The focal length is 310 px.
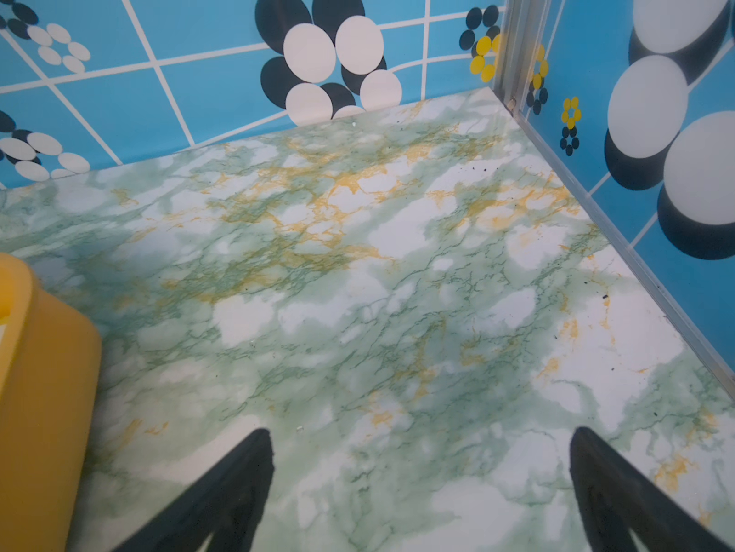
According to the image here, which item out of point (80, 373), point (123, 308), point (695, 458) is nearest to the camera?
point (695, 458)

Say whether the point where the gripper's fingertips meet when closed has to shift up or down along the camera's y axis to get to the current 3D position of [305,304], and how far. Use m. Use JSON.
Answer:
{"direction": "up", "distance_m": 0.029}

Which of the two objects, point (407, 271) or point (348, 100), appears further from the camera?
point (348, 100)

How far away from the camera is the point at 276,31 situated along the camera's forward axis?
32.7 centimetres

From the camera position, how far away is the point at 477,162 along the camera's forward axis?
0.302 m

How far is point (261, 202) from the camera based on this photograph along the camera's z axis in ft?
1.016

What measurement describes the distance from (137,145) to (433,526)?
44.3cm

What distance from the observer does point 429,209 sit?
0.910 ft

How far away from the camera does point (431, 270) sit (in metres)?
0.245

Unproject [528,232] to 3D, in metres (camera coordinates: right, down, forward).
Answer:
(0.141, -0.036, 0.251)

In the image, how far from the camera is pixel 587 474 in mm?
74

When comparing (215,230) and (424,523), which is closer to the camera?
(424,523)

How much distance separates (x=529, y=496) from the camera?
0.165 metres

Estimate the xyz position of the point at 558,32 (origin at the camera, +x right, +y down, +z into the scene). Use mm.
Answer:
(219, -261, 323)

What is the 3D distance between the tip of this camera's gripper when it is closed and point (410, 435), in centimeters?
10.5

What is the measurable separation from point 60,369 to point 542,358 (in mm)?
289

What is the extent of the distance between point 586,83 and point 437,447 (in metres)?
0.368

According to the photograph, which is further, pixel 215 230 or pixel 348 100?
pixel 348 100

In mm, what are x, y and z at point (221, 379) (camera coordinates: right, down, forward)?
(-96, 65, 225)

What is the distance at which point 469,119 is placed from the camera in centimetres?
34.1

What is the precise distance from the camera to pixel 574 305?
0.214m

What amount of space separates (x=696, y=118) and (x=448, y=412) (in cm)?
27.6

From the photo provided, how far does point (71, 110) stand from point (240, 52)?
0.171 metres

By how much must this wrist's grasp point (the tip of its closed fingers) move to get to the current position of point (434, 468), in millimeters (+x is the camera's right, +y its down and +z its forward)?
(26, 56, 85)

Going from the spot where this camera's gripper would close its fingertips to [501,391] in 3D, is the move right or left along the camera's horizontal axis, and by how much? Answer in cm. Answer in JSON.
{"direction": "right", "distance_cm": 7.4}

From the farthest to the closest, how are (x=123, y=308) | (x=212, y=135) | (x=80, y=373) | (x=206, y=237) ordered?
(x=212, y=135) > (x=206, y=237) > (x=123, y=308) > (x=80, y=373)

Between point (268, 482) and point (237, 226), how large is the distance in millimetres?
226
